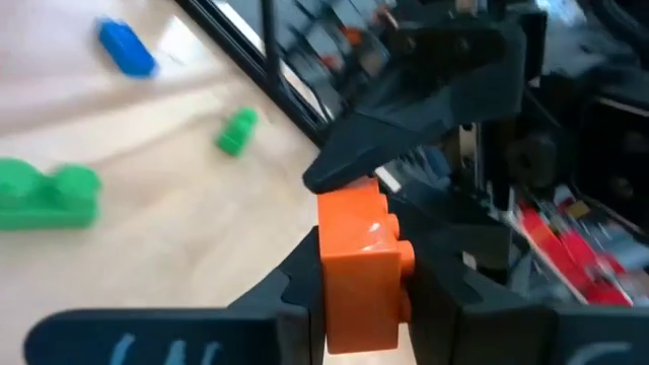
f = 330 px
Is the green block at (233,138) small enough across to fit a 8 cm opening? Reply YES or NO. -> YES
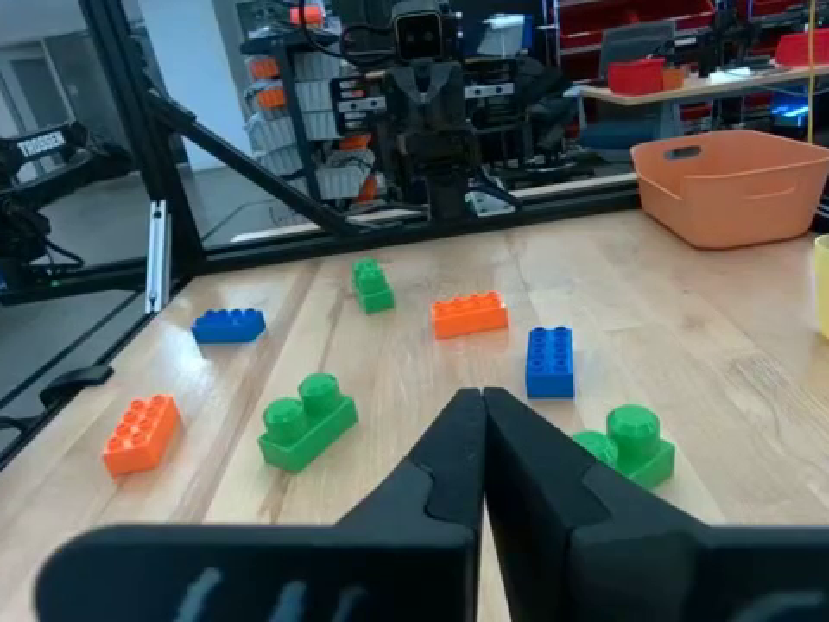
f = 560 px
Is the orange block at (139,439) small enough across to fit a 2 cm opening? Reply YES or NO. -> NO
